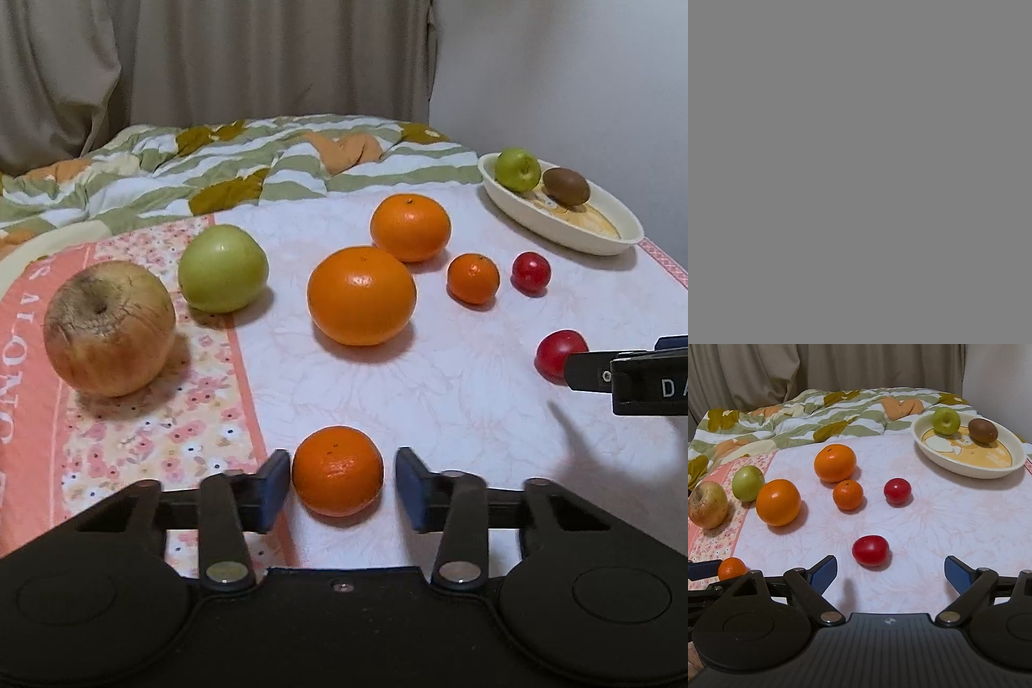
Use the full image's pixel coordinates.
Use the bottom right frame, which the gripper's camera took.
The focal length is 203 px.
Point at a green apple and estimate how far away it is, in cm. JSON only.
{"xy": [946, 420], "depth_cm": 31.9}
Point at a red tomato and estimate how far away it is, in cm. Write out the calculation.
Location: (870, 549)
Endpoints: (852, 554), (889, 548)
Size in the image = sqrt((889 - 852)^2 + (554 - 548)^2) = 37 px
True size: about 3.5 cm
Distance from the camera = focal length * true size / size in the image = 203 * 3.5 / 37 = 19.2 cm
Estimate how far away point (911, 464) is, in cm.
29.5
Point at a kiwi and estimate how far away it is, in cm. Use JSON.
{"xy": [982, 430], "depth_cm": 30.3}
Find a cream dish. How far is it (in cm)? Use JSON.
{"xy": [967, 467], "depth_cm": 23.7}
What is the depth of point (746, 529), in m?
0.22
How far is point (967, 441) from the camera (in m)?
0.33
